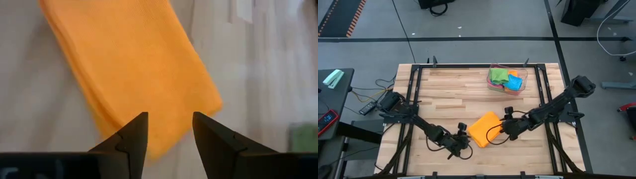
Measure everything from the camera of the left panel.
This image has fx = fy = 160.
- Quick one: lateral offset from the jaws to the cloth @ 135,65? Use centimetres. Roughly is fine.
- Left 4 cm
- How much distance separates the camera from the cloth @ 135,65? Use centimetres. Roughly is fine.
- 17 cm
- Looking at the wrist feed, should the fingers be moved up or down to point at the cloth @ 135,65?
- Up
